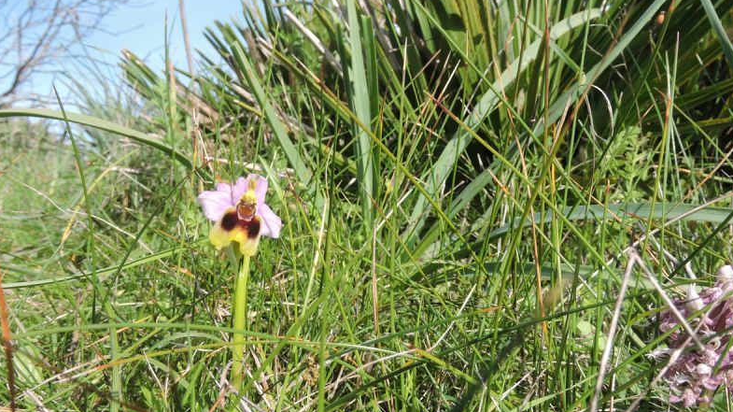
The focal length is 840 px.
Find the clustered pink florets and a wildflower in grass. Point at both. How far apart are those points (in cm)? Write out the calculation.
Clustered pink florets: pixel (712, 343), depth ~ 23.7 cm
Wildflower in grass: pixel (243, 242), depth ~ 24.7 cm
Difference across the image ~ 13.6 cm
Depth difference = 24.7 - 23.7 = 1.0 cm
Distance = sqrt(difference across the image**2 + depth difference**2) = sqrt(13.6**2 + 1.0**2) = 13.6 cm
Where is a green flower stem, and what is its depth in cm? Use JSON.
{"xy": [239, 351], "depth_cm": 24.4}
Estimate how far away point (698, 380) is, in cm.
22.9
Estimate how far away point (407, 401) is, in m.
0.260
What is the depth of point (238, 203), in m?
0.249
